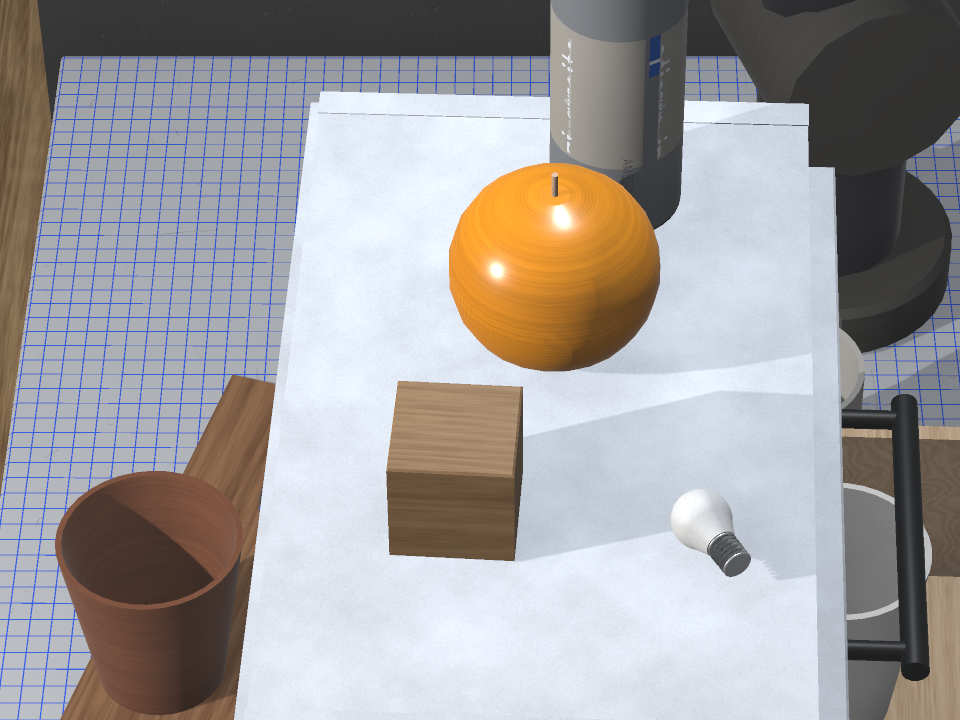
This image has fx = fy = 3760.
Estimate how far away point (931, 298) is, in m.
2.037
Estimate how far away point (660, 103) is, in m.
1.460
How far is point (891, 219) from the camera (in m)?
2.020
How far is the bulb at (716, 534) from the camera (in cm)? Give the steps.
Actual size ~ 3.6 cm
Edges: (680, 498), (747, 565)
Size in pixels = sqrt((747 - 680)**2 + (565 - 498)**2) = 95 px
Depth = focal length * actual size / size in pixels = 3760 * 3.6 / 95 = 142.5 cm
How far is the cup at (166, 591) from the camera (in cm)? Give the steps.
Actual size ~ 11.8 cm
Edges: (125, 475), (205, 698)
Size in pixels = sqrt((205 - 125)**2 + (698 - 475)**2) = 237 px
Depth = focal length * actual size / size in pixels = 3760 * 11.8 / 237 = 187.2 cm
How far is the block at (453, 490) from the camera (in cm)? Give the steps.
Actual size ~ 6.4 cm
Edges: (450, 557), (458, 384)
Size in pixels = sqrt((458 - 450)**2 + (557 - 384)**2) = 173 px
Depth = focal length * actual size / size in pixels = 3760 * 6.4 / 173 = 139.1 cm
